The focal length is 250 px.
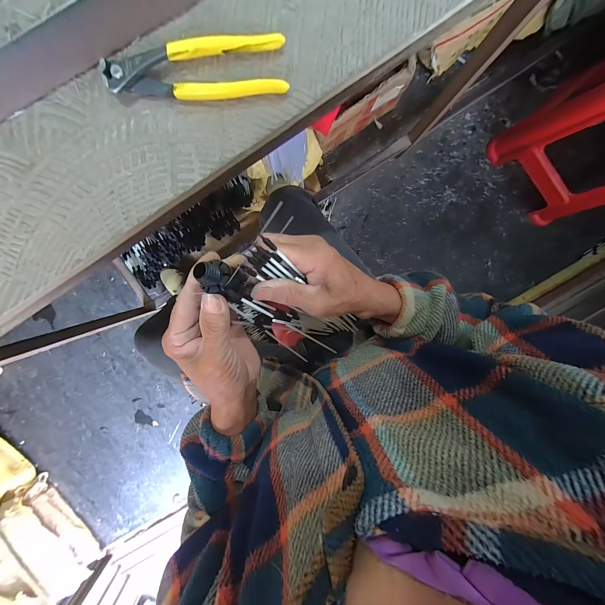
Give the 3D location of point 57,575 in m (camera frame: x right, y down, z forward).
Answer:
(-1.070, 1.189, 1.108)

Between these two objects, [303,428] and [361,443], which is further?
[303,428]

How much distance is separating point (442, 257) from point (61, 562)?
2.167 meters

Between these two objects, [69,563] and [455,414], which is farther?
[69,563]

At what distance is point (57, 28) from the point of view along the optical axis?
21.6 cm

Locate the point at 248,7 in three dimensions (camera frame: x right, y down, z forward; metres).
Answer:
(-0.050, -0.276, 0.238)

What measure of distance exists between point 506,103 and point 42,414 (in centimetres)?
248.6

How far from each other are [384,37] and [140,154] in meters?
0.261

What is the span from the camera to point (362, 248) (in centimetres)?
107.5

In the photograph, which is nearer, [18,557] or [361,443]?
[361,443]

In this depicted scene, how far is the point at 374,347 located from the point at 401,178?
0.982 metres

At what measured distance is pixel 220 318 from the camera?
181mm

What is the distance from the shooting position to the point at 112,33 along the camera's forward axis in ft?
0.760

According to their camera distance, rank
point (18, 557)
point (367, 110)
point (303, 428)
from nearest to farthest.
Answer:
point (303, 428) → point (367, 110) → point (18, 557)

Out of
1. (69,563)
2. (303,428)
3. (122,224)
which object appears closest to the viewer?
(303,428)

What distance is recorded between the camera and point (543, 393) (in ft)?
0.509

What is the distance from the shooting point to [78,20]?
0.219m

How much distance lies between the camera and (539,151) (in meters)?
0.913

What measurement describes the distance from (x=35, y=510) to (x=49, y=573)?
0.854 feet

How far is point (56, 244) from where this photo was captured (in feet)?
0.852

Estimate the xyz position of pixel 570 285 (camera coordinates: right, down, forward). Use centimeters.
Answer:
(120.7, -7.5, 114.4)

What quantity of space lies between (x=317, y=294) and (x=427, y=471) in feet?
0.444

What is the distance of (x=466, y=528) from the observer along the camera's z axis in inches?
4.25
